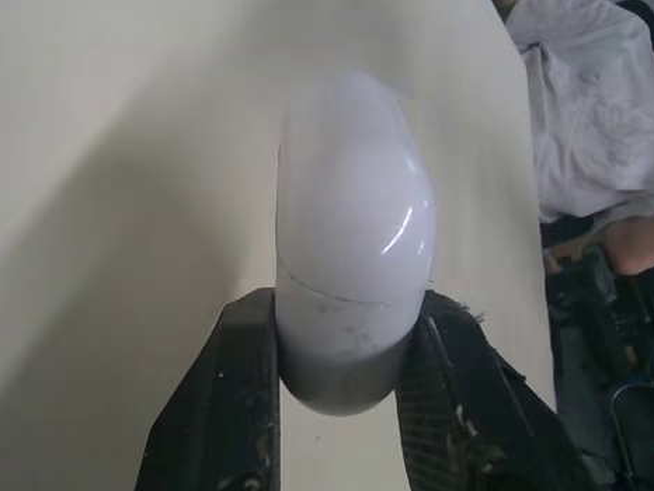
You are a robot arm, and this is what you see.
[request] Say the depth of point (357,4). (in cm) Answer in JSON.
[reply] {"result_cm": 27.5}
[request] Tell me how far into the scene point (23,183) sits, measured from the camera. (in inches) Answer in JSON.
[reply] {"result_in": 4.0}
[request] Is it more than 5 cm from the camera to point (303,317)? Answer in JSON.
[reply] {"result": true}
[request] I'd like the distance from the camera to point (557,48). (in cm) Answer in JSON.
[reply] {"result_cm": 101.9}
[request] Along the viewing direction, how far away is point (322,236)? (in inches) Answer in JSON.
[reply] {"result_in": 2.6}
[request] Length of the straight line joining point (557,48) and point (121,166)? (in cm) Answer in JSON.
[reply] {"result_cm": 105.9}
